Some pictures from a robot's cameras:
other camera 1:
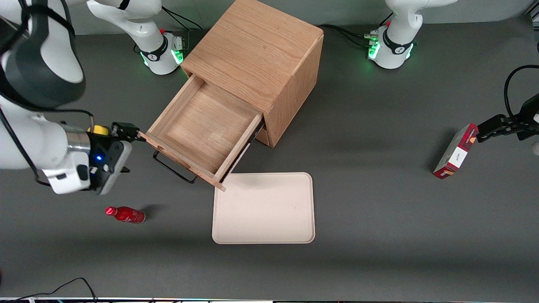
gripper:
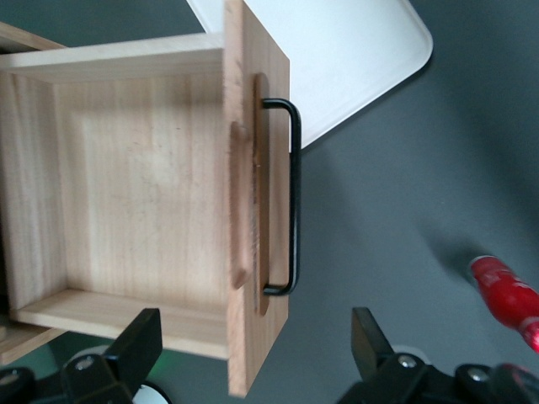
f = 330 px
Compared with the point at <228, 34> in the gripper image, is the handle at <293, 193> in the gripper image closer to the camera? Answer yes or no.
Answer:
no
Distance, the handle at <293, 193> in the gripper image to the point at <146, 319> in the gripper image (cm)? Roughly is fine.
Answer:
16 centimeters
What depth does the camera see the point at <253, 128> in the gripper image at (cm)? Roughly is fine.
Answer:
25 centimeters
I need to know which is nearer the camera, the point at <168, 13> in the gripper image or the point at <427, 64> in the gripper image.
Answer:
the point at <427, 64> in the gripper image
